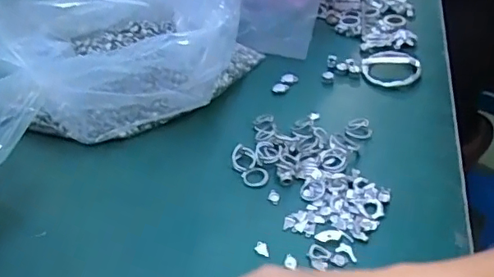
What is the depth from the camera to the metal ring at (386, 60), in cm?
55.3
